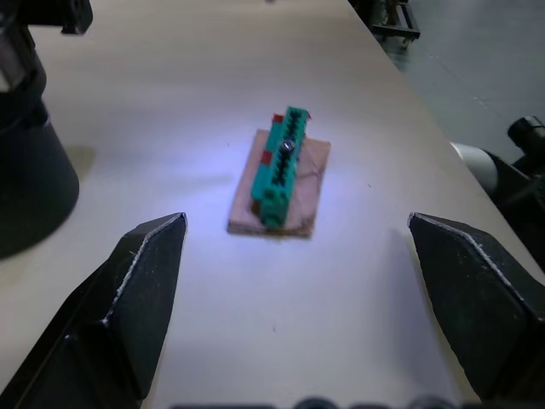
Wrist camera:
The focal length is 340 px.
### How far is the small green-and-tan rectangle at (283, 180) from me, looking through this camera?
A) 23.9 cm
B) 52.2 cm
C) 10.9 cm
C

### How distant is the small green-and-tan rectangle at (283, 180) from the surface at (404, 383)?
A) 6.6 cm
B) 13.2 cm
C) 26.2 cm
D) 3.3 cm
A

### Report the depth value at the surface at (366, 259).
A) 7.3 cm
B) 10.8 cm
B

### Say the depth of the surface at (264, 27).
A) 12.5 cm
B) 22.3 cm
B

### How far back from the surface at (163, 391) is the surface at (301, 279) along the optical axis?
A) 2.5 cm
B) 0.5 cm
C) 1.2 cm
A

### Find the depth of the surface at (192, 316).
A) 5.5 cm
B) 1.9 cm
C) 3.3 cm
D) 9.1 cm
D

